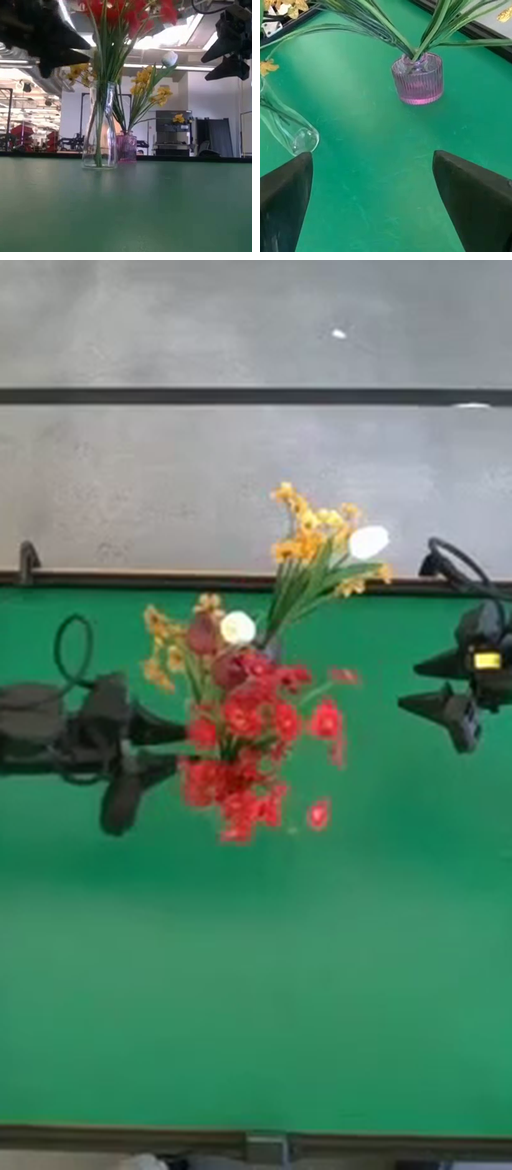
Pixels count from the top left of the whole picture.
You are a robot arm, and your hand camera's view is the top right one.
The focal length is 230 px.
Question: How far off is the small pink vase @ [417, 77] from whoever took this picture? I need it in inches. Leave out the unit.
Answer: 12.8

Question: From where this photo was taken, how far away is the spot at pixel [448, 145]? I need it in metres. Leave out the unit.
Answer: 0.326

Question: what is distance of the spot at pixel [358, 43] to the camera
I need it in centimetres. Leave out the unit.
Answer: 50.2

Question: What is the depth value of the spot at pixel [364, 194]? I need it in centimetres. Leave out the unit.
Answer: 31.1

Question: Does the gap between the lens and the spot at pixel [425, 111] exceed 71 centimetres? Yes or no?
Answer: No

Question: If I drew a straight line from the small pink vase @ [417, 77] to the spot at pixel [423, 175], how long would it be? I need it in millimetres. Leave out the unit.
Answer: 134

